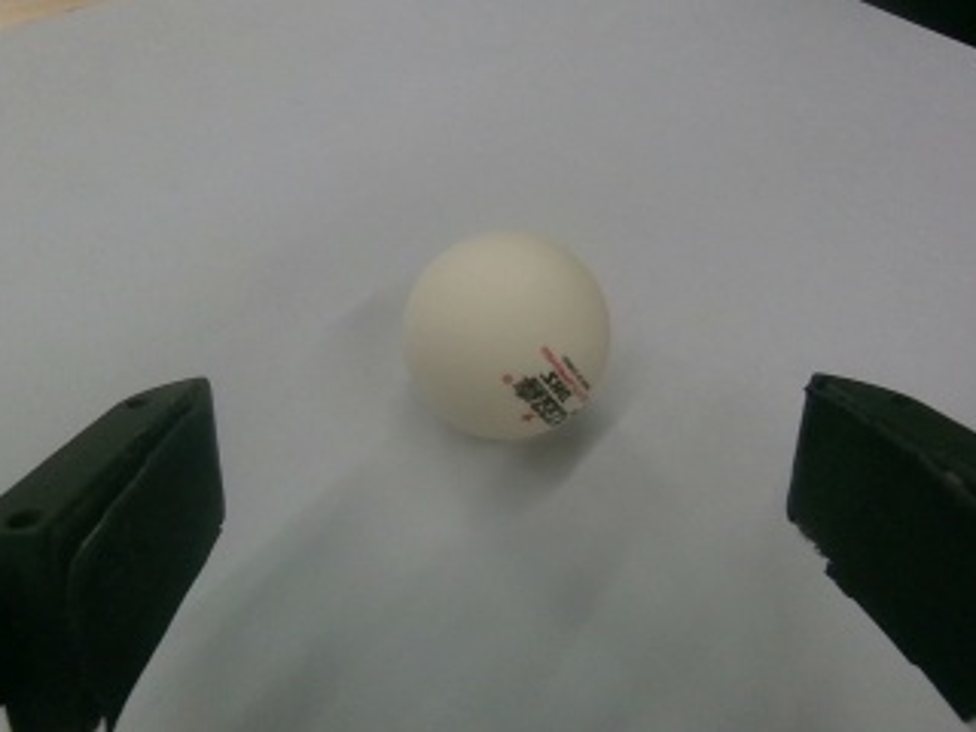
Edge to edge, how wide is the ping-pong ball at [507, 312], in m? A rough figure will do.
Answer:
0.04
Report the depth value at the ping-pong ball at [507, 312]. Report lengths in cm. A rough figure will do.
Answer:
11
